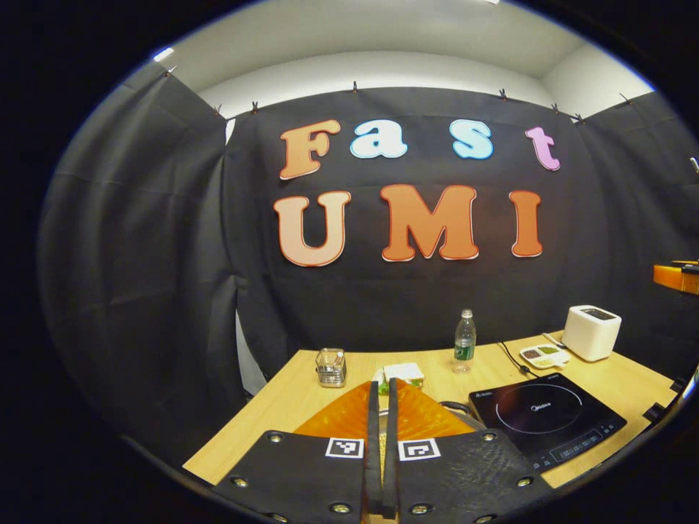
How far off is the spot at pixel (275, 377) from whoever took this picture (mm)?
629

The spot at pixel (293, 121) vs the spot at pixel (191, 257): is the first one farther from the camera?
Yep.

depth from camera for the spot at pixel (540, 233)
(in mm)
672

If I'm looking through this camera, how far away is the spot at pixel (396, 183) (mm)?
812

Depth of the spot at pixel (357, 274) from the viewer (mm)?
879

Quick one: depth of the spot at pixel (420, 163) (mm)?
779

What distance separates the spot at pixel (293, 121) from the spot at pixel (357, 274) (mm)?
863

